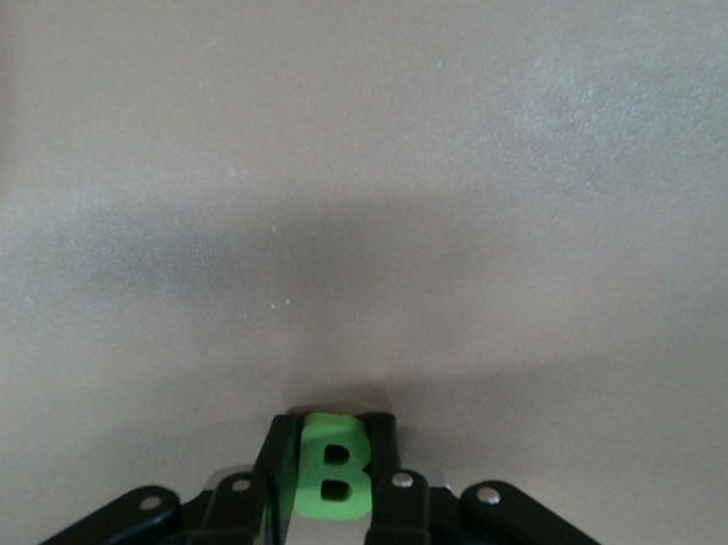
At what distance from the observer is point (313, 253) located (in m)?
0.15

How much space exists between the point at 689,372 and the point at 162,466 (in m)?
0.17

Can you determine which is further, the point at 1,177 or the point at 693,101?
the point at 1,177

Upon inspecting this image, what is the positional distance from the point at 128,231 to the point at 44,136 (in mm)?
40

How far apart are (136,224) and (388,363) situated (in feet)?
0.30

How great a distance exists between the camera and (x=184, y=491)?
170 millimetres

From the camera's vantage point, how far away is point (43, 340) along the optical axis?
6.55 inches

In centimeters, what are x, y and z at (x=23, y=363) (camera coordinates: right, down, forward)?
(-11.4, 3.1, 16.8)

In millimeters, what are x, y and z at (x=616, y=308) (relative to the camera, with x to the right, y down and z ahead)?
(74, 10, 147)

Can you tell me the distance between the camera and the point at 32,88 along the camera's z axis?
0.15 m

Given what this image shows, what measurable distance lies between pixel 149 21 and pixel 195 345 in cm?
10.1

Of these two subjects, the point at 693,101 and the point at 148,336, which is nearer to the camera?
the point at 693,101

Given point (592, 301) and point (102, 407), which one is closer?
point (592, 301)

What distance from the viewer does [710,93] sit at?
13.6 centimetres

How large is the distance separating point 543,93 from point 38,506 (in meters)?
0.21

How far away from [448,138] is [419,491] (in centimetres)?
9.4

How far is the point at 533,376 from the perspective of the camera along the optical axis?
152mm

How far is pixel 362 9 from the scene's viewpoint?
0.14 m

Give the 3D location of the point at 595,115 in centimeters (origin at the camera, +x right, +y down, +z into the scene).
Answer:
(6.6, -4.5, 14.0)

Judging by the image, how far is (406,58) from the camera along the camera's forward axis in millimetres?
142

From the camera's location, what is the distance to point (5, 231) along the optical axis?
16.2cm
